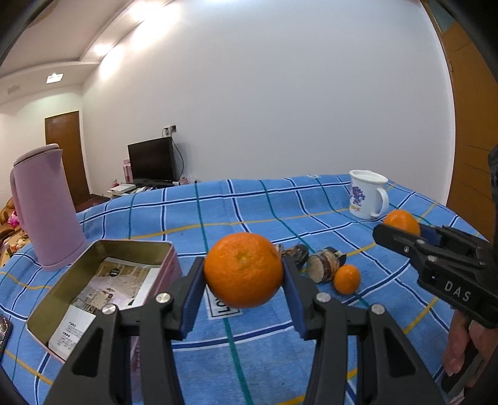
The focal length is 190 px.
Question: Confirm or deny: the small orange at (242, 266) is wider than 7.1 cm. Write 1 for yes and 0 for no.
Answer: 0

